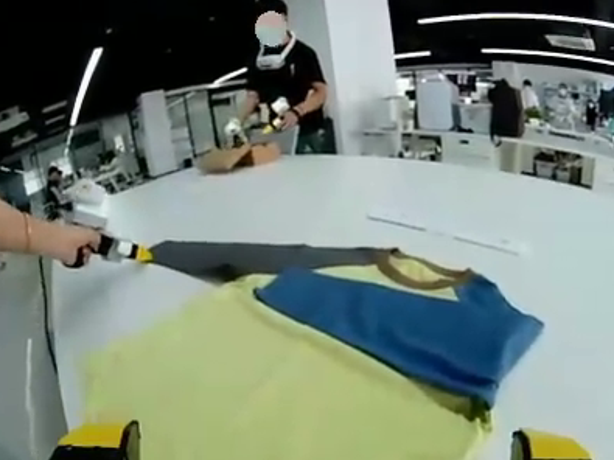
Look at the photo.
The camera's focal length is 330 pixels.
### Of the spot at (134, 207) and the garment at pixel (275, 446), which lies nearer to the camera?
the garment at pixel (275, 446)

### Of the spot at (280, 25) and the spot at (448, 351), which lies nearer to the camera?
the spot at (448, 351)

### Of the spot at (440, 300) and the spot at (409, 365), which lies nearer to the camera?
the spot at (409, 365)

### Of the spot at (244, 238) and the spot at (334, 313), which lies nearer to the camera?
the spot at (334, 313)

